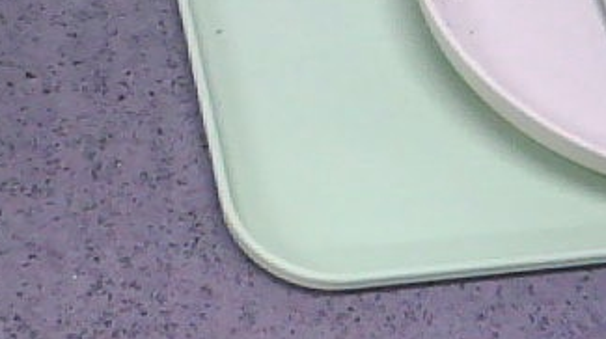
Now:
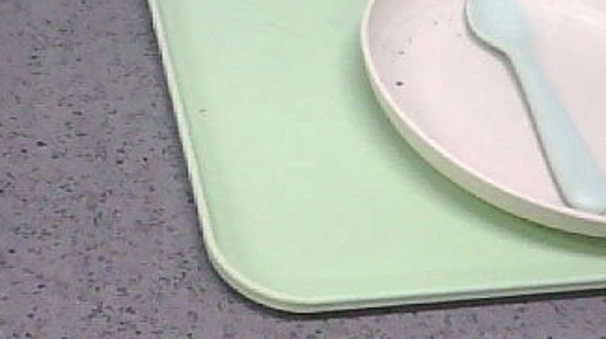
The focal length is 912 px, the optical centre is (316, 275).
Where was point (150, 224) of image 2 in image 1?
[157, 177]
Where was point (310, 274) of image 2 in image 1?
[342, 238]
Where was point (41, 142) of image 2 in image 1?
[30, 73]
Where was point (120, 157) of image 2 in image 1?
[122, 91]
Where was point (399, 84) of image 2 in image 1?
out of view
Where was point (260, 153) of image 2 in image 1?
[285, 85]
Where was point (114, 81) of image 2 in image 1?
out of view
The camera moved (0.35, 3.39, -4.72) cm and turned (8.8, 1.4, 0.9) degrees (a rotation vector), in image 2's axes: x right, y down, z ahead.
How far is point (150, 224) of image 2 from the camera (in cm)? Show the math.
Match in image 1: (157, 177)
Lens distortion: small
Without the rotation = (157, 177) rotated by (-8.8, -1.4, -0.9) degrees = (134, 320)
Disparity in y = 320 - 224 = 96 px
Pixels from centre = 320 - 275 = 45 px
Depth = (focal length * move down - pixels from centre * move ahead) / disparity = (912 * 3.39 - 45 * (-4.72)) / 96 = (3091.68 - (-212.4)) / 96 = 3304.08 / 96 = 34.4 cm
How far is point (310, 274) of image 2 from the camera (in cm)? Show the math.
Match in image 1: (342, 238)
Lens distortion: small
Without the rotation = (342, 238) rotated by (-8.8, -1.4, -0.9) degrees = (320, 378)
Disparity in y = 378 - 274 = 104 px
Pixels from centre = 378 - 275 = 103 px
Depth = (focal length * move down - pixels from centre * move ahead) / disparity = (912 * 3.39 - 103 * (-4.72)) / 104 = (3091.68 - (-486.16)) / 104 = 3577.84 / 104 = 34.4 cm
